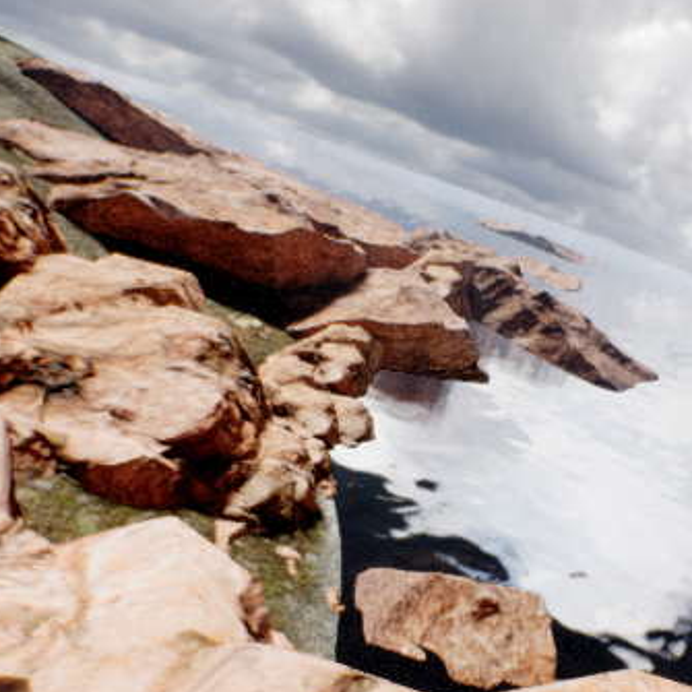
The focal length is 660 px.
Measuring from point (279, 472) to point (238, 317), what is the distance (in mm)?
33287

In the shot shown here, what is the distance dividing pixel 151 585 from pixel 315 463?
4038 cm

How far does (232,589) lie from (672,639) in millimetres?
43233

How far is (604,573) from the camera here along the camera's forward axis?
50759mm

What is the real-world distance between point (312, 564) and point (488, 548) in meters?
15.6

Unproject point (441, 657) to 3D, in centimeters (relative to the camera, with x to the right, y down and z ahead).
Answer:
(576, 1907, 3781)

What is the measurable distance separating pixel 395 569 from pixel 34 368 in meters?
26.0

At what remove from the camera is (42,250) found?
6146 cm

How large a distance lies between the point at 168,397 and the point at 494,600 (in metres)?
25.2

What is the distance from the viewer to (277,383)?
204 ft

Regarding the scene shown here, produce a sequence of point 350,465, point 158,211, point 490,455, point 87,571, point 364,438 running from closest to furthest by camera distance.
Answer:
1. point 87,571
2. point 350,465
3. point 364,438
4. point 490,455
5. point 158,211

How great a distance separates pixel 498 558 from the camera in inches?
1939

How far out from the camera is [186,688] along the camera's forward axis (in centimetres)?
978

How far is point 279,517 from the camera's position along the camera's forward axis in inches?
1730

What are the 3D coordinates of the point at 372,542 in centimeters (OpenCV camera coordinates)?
(213, 1467, 4765)

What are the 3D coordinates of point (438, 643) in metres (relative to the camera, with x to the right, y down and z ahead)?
(5.77, 18.59, 38.76)

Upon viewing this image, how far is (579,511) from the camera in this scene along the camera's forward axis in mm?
60142

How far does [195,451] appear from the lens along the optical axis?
43.8 m

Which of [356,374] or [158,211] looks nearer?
[356,374]

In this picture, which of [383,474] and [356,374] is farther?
[356,374]

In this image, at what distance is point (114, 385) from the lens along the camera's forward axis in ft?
152

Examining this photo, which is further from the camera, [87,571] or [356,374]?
[356,374]

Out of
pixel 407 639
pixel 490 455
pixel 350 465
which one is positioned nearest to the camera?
pixel 407 639
